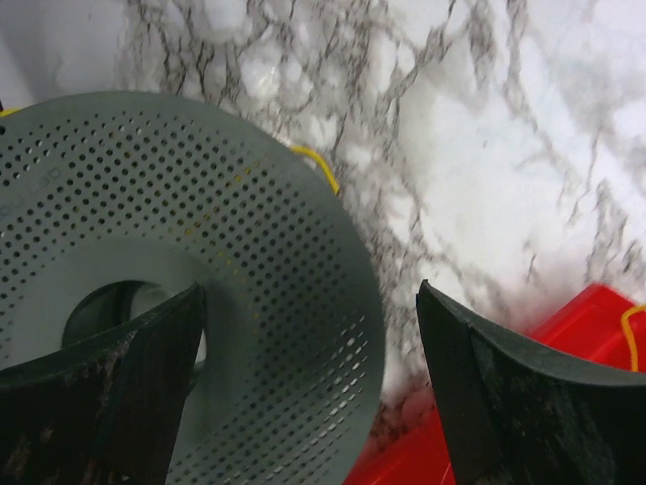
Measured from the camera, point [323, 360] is 158mm away.
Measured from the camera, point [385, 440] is 230mm away.
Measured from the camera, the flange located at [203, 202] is 150mm away.
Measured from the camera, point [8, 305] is 144mm away.
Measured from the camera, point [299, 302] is 156mm away.
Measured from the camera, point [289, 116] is 218mm away.
